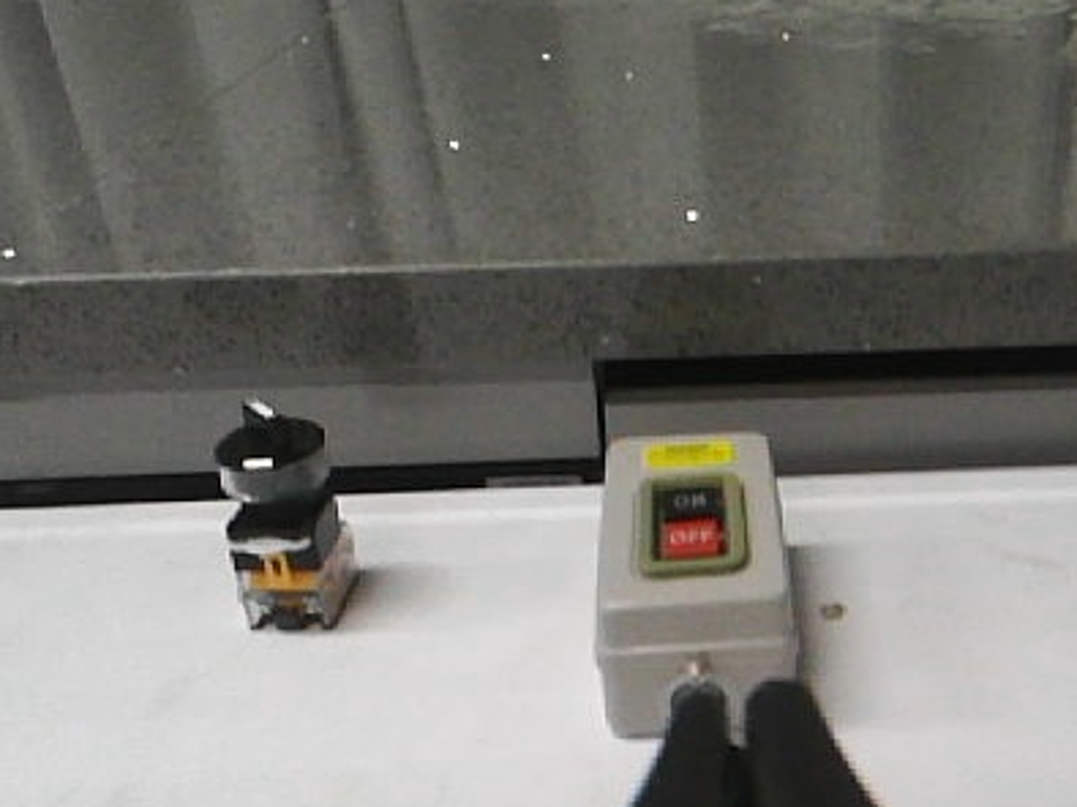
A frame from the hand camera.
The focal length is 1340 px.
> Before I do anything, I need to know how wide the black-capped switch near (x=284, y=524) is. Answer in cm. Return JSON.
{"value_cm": 3.6}
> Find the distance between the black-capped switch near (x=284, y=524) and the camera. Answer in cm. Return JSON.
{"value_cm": 43.6}
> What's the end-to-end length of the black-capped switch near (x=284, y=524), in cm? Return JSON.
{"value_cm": 7.5}
